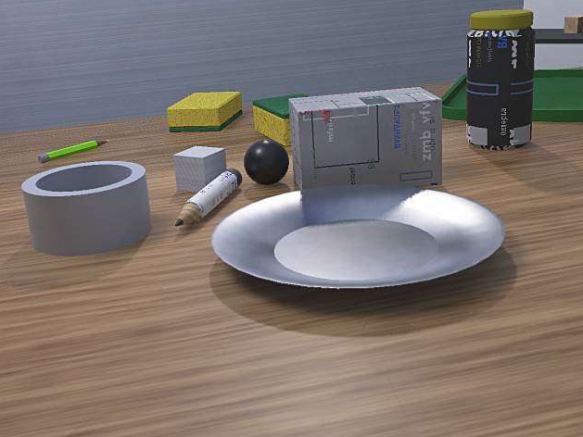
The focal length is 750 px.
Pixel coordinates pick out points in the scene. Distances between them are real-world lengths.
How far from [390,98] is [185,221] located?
0.215 metres

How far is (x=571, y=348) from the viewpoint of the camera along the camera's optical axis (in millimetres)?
396

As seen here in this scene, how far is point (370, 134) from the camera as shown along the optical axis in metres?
0.650

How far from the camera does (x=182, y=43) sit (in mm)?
1276

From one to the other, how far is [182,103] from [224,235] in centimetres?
47.0

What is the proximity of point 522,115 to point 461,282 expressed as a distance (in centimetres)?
33.5

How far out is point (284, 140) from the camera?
2.745 ft

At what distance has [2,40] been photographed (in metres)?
1.200

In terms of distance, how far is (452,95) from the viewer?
102.0 cm

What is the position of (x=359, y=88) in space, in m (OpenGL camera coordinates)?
(0.125, 0.241, -1.385)

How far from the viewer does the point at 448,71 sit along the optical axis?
1.421m

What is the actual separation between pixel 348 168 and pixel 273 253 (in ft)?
0.510

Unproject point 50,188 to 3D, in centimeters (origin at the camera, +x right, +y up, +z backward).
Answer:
(-19.9, 2.5, -61.2)

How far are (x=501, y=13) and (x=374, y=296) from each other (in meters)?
0.400

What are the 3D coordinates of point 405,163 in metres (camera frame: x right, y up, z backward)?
(0.100, 0.049, -0.662)

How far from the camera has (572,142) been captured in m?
0.782

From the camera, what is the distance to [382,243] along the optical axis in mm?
538
